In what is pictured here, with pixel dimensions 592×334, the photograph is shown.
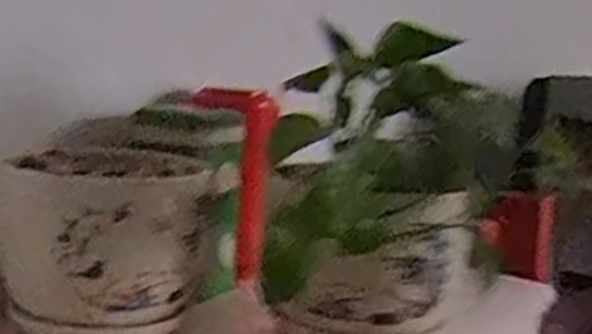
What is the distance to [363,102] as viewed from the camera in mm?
724

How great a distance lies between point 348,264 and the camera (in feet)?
2.13

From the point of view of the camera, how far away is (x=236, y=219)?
32.12 inches

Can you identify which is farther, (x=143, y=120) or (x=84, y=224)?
(x=143, y=120)

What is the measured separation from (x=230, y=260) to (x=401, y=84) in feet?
0.76

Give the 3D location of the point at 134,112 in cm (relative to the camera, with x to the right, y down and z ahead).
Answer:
(-14.4, -4.9, 77.3)

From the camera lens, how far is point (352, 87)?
0.72m

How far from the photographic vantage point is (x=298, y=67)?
73.4 cm

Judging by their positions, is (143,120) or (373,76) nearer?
(373,76)

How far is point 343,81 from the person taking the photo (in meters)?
0.72

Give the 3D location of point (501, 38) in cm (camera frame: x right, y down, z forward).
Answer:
(15.0, -9.4, 64.7)

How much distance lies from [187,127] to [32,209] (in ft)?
0.57

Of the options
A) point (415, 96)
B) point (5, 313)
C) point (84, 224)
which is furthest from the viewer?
point (415, 96)

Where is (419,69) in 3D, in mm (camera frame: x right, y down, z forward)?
(102, -81, 728)

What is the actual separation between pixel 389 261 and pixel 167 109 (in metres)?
0.25

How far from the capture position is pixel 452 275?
0.67 m

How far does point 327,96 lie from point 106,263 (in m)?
0.24

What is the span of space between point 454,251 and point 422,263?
25 millimetres

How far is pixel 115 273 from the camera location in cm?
62.1

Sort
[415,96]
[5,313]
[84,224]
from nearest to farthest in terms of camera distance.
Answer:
[84,224]
[5,313]
[415,96]

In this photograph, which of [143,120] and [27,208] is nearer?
[27,208]

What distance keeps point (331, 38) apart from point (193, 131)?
155 mm

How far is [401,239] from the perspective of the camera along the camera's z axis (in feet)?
2.14
